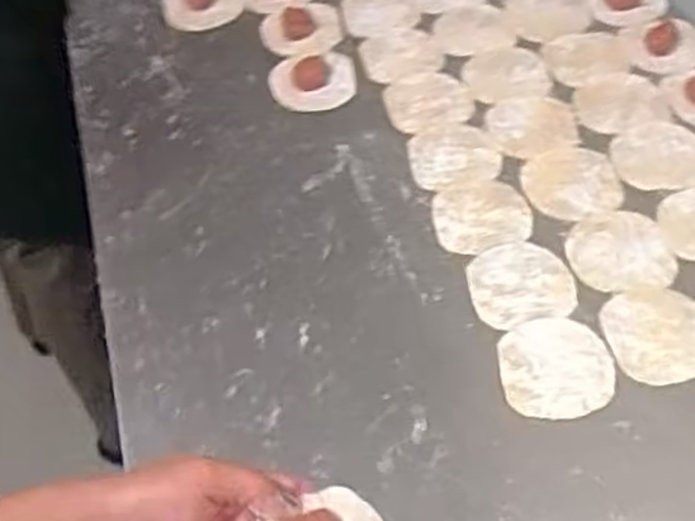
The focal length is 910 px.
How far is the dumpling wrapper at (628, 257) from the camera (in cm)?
72.4
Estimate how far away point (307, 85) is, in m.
0.88
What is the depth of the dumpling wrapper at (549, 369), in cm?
65.1
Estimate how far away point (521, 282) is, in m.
0.70
